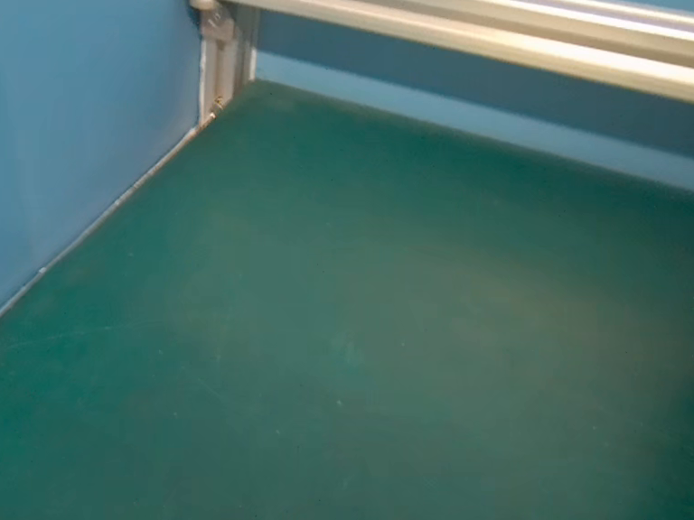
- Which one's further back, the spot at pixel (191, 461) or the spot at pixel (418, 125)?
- the spot at pixel (418, 125)
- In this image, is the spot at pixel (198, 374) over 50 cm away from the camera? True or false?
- false
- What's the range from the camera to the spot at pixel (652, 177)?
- 48.8 cm
